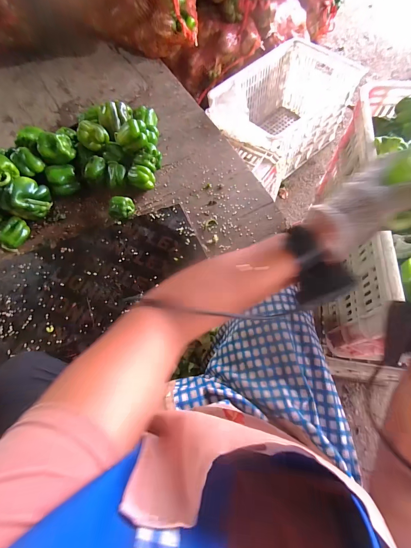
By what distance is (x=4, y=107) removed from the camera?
87.2cm

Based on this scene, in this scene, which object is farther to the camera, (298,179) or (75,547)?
(298,179)

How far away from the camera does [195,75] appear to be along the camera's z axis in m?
1.043

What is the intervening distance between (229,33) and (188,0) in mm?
205

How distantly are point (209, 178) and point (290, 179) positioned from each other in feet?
1.825

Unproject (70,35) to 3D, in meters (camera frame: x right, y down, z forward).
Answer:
(-0.504, -0.892, 0.971)

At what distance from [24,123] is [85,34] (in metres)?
0.458

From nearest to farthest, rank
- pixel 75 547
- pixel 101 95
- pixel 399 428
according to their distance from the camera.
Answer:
1. pixel 75 547
2. pixel 399 428
3. pixel 101 95

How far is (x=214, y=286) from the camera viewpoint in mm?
280

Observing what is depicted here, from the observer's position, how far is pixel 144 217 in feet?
2.214

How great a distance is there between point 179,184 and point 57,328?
47.4 cm

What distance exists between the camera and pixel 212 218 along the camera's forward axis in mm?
678

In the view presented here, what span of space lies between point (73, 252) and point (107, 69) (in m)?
0.740

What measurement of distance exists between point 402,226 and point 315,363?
257 mm

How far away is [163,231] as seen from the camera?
2.152 feet

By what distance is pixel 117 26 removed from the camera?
888 mm

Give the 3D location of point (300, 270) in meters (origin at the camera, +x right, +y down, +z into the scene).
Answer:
(0.106, -0.004, 0.291)

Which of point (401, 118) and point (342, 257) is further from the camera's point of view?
point (401, 118)

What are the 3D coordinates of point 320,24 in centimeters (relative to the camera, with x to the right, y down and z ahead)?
(58.2, -126.6, 131.6)

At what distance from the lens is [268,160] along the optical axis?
760 mm

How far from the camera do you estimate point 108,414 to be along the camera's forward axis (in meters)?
0.190

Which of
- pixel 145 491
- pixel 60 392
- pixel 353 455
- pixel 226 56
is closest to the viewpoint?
pixel 145 491

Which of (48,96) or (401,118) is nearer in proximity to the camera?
(401,118)
